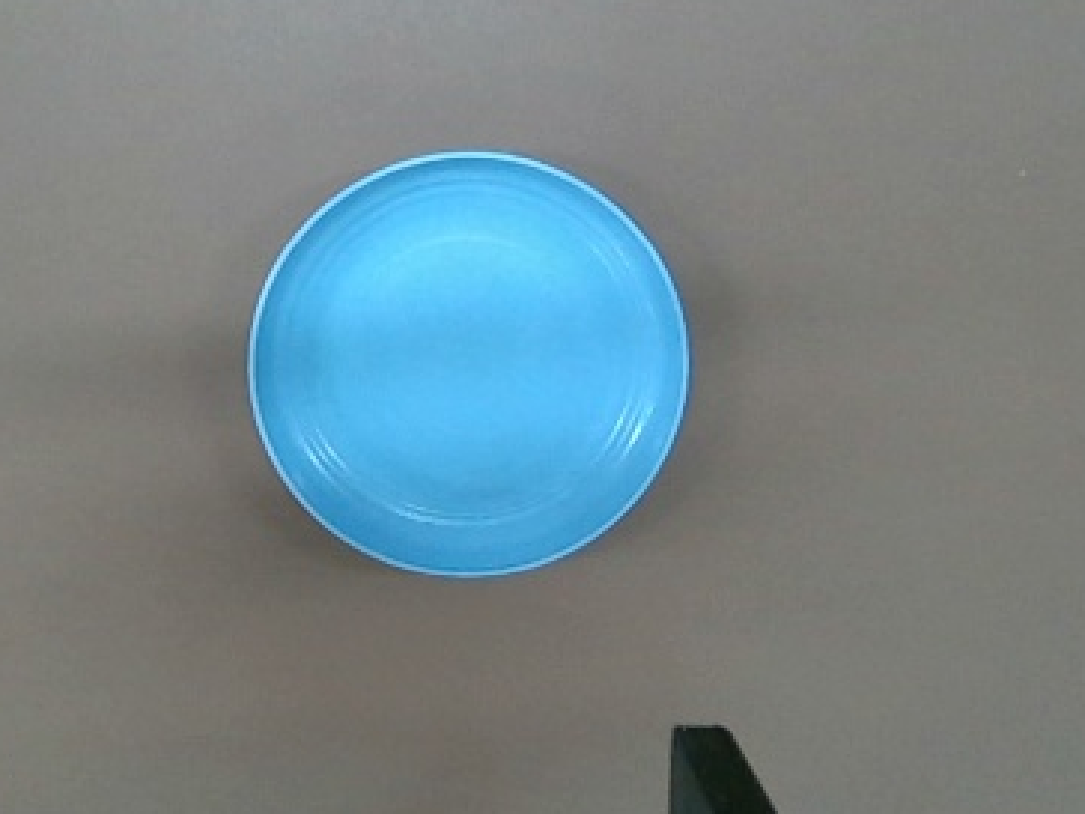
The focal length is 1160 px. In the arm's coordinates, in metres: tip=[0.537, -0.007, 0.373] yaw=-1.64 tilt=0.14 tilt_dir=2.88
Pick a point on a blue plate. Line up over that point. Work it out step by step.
Blue plate: at (469, 368)
Where the gripper would land: (405, 265)
Error right in the image ≈ 0.029 m
Error up in the image ≈ -0.048 m
Image right, in the arm's axes = (cos(yaw), sin(yaw)) = (cos(-1.64), sin(-1.64)) = (-0.069, -0.998)
Image up, in the arm's axes = (-sin(yaw), cos(yaw)) = (0.998, -0.069)
Move = error right × image right + error up × image up = 0.029 × (-0.069, -0.998) + (-0.048) × (0.998, -0.069) = (-0.050, -0.026) m
New position = tip + move = (0.537, -0.007) + (-0.050, -0.026) = (0.487, -0.033) m
Length of the move = √((-0.050)² + (-0.026)²) = 0.056 m
Lined up before the move (within 0.02 m)? 0.056 ≥ 0.02, so no
